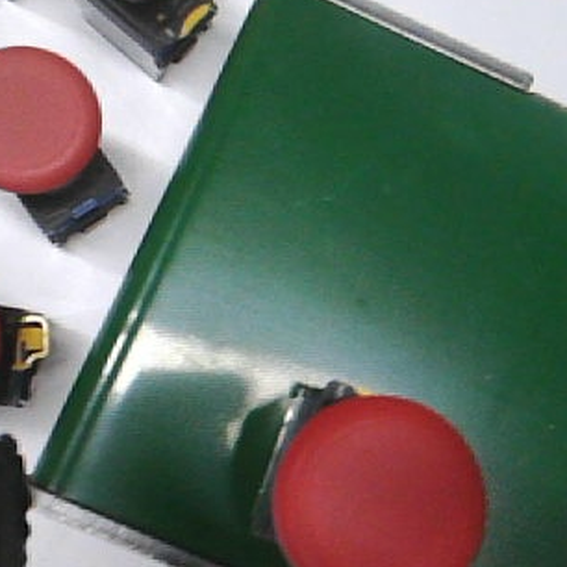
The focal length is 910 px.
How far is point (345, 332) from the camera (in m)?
0.238
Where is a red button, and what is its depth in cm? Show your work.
Location: (380, 506)
Opposite edges: (273, 504), (486, 504)
Apparent size = 486 - 273 = 213 px
Real size ~ 3.6 cm
Distance from the camera = focal length * real size / apparent size = 910 * 3.6 / 213 = 15.4 cm
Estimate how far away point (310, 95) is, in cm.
24.4
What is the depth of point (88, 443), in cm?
22.7
